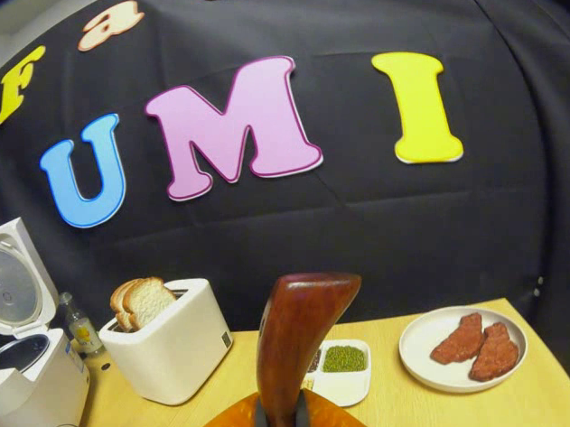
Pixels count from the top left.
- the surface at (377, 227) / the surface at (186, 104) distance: 51.4 centimetres
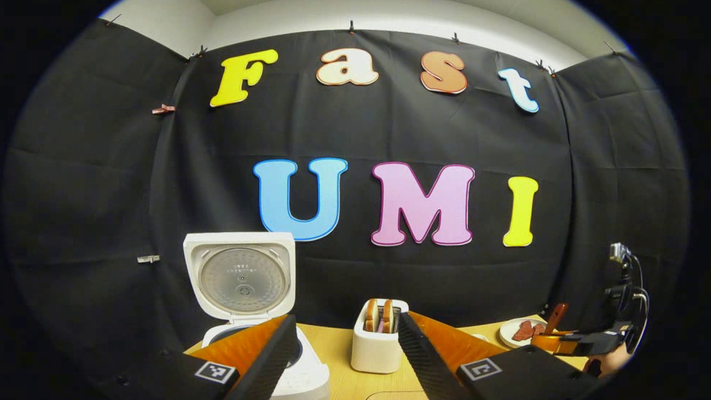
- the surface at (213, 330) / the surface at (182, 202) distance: 61.7 centimetres
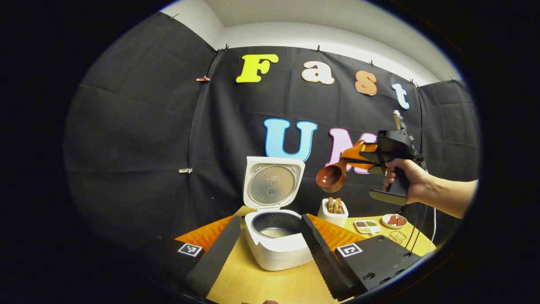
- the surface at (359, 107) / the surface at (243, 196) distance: 93.9 centimetres
